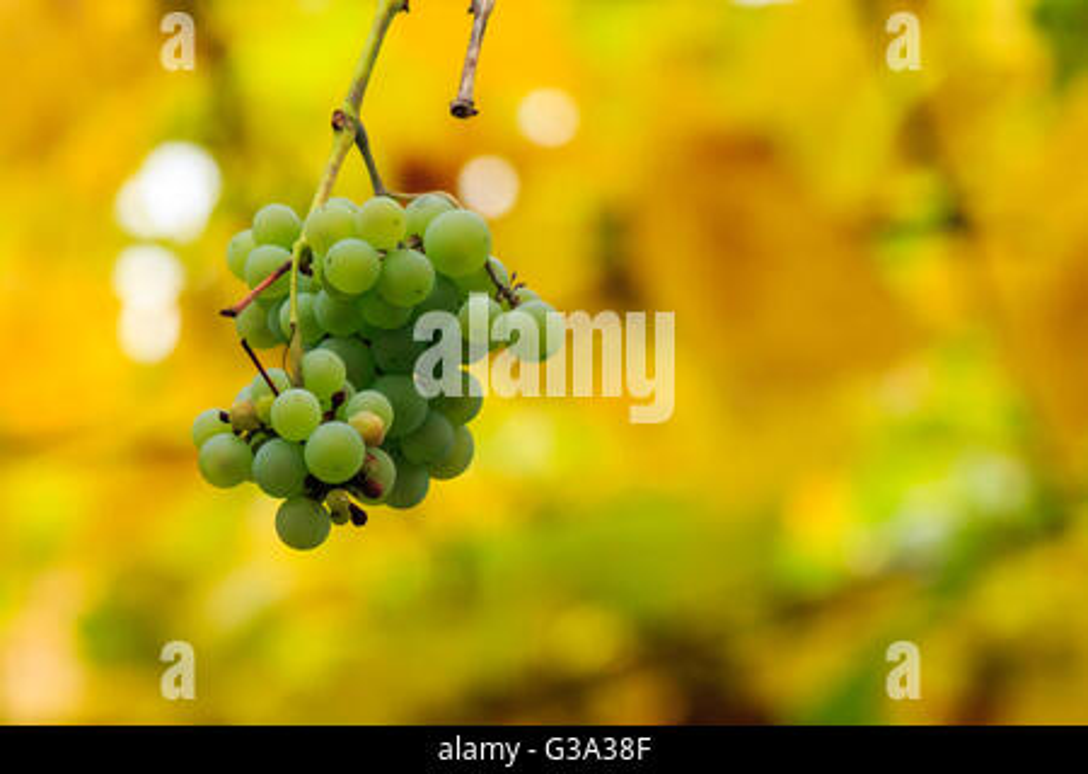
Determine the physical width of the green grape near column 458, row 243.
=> 1.4 cm
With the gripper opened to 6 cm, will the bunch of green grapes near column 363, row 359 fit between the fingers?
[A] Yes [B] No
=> [B] No
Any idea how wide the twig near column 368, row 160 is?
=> 0.2 cm
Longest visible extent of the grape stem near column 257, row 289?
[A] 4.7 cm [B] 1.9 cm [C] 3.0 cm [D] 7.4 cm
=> [B] 1.9 cm
